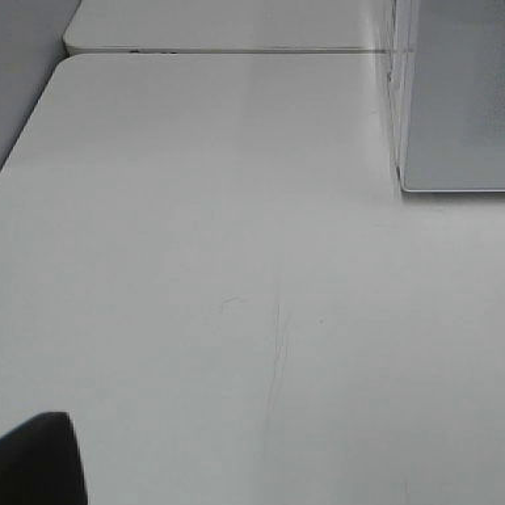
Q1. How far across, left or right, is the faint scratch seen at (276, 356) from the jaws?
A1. 4.3 centimetres left

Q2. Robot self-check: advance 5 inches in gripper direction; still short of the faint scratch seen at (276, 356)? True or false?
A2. True

